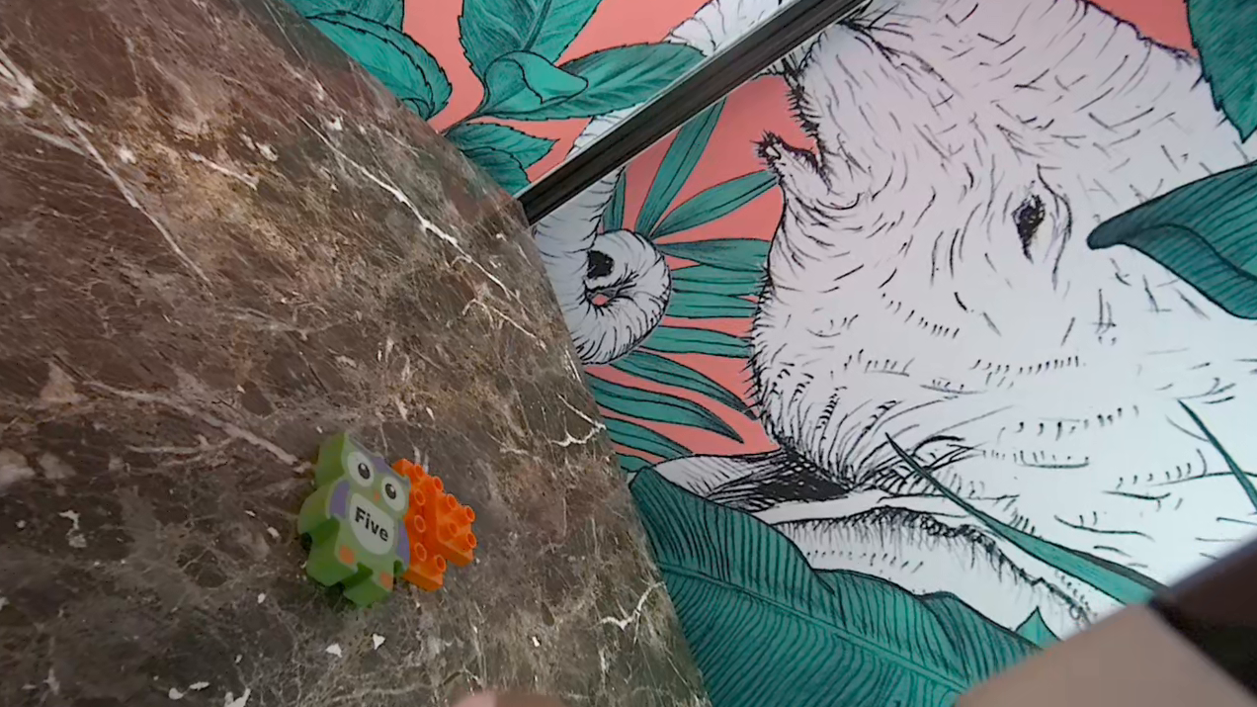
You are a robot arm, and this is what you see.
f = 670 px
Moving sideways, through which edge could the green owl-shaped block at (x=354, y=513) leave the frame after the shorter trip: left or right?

left

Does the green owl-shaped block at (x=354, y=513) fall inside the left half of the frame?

yes

